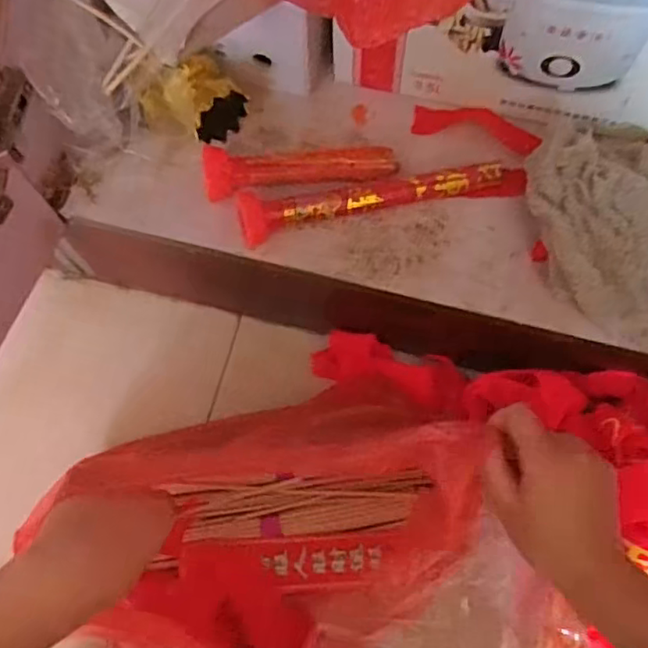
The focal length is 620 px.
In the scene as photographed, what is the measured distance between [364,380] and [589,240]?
215 mm

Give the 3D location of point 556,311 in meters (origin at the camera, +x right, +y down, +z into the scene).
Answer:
(0.171, -0.009, 0.455)

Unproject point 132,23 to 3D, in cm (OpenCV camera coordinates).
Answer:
(-12.0, -18.9, 38.9)

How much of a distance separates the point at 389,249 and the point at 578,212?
136 millimetres

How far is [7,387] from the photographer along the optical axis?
0.559 meters

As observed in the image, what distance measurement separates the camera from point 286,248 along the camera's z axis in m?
0.466

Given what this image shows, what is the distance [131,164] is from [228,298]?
6.24 inches

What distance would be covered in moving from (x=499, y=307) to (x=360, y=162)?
0.152 meters

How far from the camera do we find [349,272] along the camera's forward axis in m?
0.463

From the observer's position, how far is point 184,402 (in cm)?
57.8

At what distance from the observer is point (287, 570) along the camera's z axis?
1.633 feet

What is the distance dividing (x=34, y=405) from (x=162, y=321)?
0.135m

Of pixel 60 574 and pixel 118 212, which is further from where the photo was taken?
pixel 118 212

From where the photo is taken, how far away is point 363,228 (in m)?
0.475

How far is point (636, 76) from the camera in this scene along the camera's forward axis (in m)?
0.441

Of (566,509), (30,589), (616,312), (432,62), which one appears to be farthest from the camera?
(432,62)

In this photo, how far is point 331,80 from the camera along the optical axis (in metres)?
0.512

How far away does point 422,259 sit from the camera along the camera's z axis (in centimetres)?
46.8

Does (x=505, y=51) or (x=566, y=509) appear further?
(x=505, y=51)

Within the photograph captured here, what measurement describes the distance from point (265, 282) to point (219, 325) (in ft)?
0.202

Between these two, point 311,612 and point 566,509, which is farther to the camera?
point 311,612

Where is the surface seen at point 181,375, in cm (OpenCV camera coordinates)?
(-13.5, 4.9, 58.6)

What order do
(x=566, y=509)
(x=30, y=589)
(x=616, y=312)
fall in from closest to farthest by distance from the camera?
(x=30, y=589), (x=566, y=509), (x=616, y=312)
